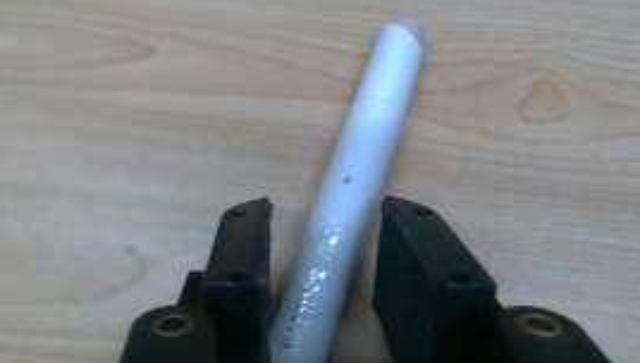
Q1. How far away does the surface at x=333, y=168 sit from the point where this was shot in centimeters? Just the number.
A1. 12.0

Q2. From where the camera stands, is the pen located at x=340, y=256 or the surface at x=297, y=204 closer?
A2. pen located at x=340, y=256

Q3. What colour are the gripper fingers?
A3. Black

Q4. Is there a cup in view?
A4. No, there is no cup in view.

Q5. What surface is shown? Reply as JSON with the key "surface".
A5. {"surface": "light wood-grain surface"}

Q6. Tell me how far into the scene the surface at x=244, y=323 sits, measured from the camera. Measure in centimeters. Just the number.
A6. 7.0

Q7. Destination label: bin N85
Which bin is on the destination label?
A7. Bin N85

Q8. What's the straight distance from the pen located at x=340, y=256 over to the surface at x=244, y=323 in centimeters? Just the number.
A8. 3.1

